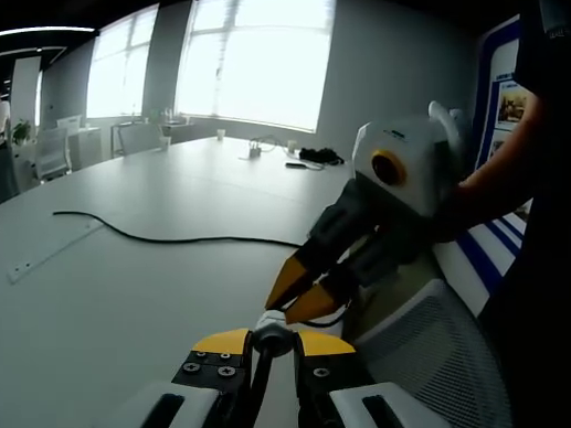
* **the spot at (175, 167) to the spot at (148, 255) depth separation:** 57 cm.
* **the spot at (97, 237) z distance from camera:** 41 cm.
* **the spot at (205, 126) camera distance:** 260 cm.
* **the spot at (204, 122) depth (from camera):** 260 cm.
* **how much farther the spot at (110, 225) is than the spot at (97, 373):** 29 cm.
* **3D dist the spot at (204, 122) to the spot at (97, 237):** 255 cm.
